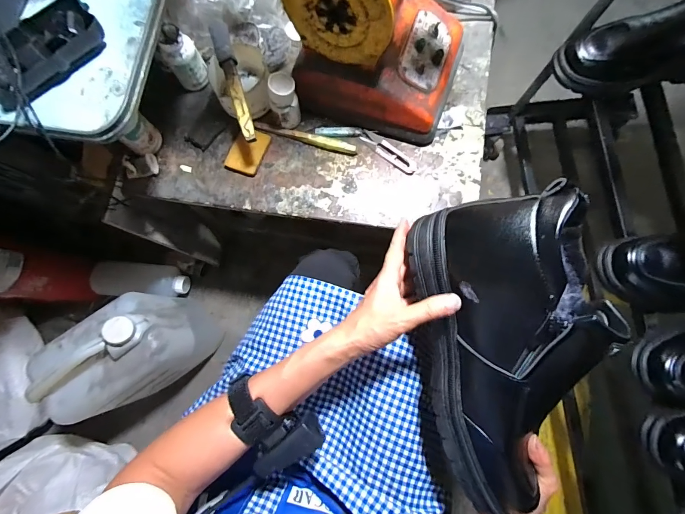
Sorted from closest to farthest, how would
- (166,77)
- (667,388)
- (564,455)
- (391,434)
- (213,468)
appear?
1. (213,468)
2. (391,434)
3. (667,388)
4. (166,77)
5. (564,455)

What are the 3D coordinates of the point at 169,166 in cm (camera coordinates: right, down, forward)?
(-27.0, -14.2, 50.9)

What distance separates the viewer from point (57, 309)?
31.01 inches

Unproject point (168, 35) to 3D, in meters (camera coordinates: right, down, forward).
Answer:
(-0.249, -0.318, 0.467)

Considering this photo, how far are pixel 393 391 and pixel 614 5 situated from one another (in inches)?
51.16

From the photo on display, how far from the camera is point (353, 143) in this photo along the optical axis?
1.694 ft

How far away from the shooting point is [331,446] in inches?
15.69

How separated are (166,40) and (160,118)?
10.9 cm

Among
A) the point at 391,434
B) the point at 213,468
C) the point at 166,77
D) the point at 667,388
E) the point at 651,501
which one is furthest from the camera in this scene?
the point at 651,501

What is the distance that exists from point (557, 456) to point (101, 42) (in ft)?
3.682

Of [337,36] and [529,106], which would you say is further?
[529,106]

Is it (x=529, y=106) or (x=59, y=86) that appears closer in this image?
(x=59, y=86)

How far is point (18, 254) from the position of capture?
612 millimetres

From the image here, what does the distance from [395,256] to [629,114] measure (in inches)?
34.48

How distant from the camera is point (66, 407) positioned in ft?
1.867

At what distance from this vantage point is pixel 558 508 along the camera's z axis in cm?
76.9

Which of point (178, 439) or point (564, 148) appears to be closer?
point (178, 439)

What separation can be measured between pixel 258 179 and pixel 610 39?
58.3 centimetres

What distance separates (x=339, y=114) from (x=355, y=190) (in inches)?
4.78

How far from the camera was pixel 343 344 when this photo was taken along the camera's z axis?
0.985 ft

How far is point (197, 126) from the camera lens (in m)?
0.518

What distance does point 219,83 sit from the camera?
49.9 cm

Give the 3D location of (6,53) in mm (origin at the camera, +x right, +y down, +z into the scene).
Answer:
(-295, -179, 286)
